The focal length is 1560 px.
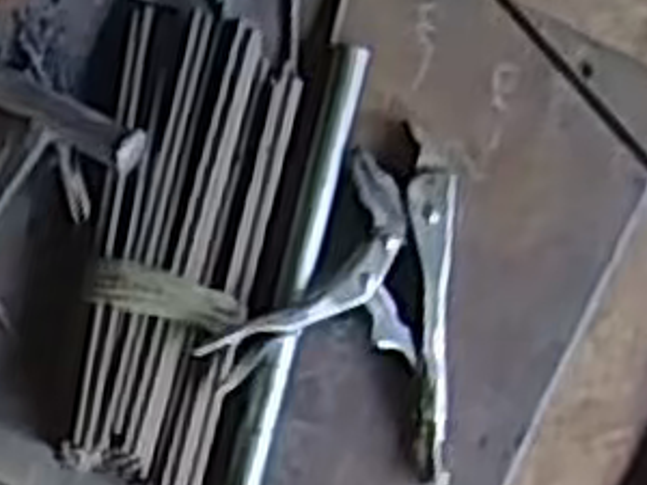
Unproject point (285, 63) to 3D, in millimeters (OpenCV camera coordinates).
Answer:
(-20, -90, 801)

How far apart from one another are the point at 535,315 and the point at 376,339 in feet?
0.283

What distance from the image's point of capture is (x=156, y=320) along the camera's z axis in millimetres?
740

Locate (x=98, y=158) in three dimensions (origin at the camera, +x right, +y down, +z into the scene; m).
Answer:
(-0.109, -0.041, 0.756)

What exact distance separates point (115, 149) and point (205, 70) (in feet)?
0.214

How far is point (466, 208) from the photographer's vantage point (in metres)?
0.810

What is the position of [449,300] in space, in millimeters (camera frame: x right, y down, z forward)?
(61, 29, 786)

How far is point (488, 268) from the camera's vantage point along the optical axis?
0.807 meters

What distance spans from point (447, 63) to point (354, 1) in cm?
5.7

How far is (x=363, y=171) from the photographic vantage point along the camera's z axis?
31.18 inches

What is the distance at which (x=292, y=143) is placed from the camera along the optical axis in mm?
788

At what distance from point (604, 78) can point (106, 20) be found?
0.844 feet

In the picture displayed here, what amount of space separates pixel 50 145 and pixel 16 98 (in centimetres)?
2.8

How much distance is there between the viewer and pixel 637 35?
143.8 centimetres

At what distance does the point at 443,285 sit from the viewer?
786mm

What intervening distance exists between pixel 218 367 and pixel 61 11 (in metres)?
0.200

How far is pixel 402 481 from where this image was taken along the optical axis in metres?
0.772

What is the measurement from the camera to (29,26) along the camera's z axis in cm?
78.6
